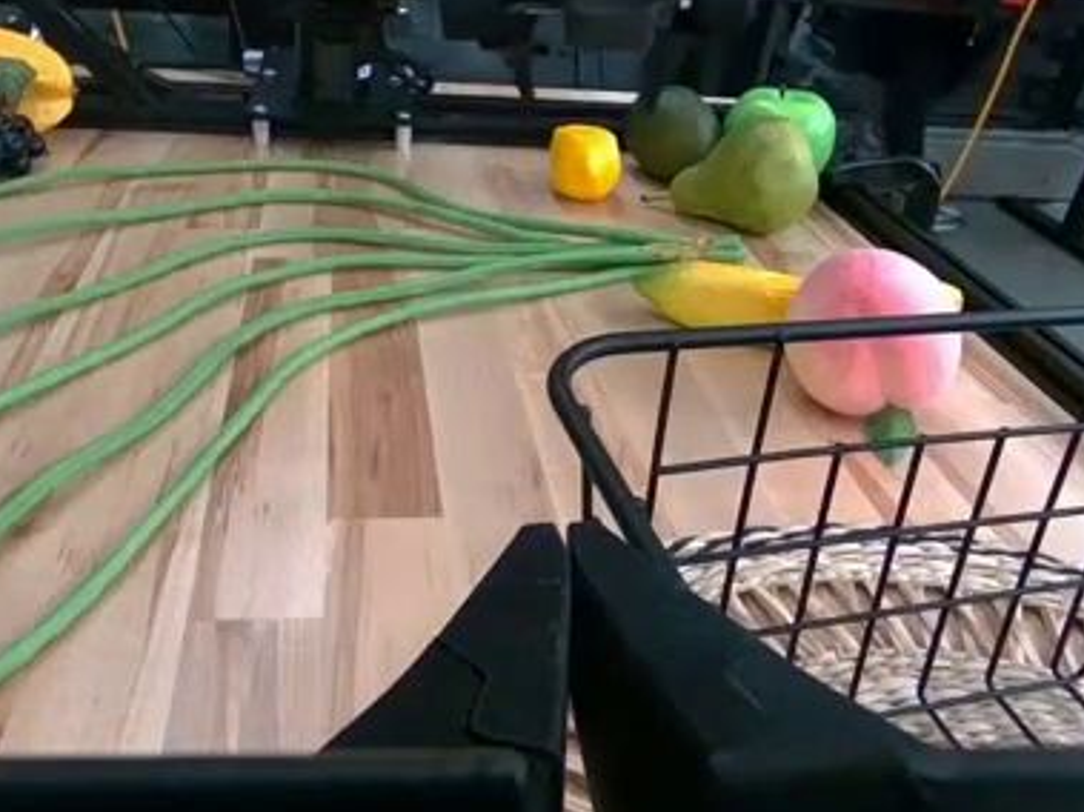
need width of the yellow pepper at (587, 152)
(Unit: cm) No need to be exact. 5 centimetres
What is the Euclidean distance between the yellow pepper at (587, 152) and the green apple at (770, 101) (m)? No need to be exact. 0.15 metres
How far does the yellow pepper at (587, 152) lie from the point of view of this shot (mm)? 632 millimetres
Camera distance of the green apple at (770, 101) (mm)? 662 millimetres
